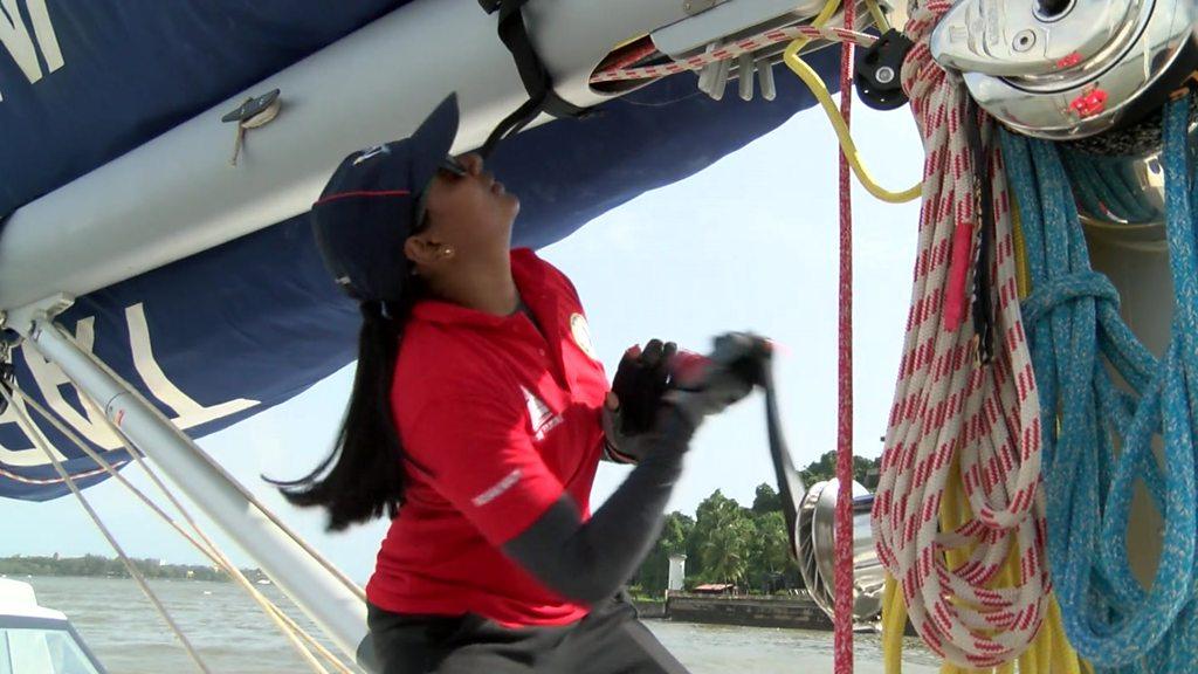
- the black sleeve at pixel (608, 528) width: 0.11 m.
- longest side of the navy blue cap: 0.27 m.
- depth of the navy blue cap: 2.18 m.
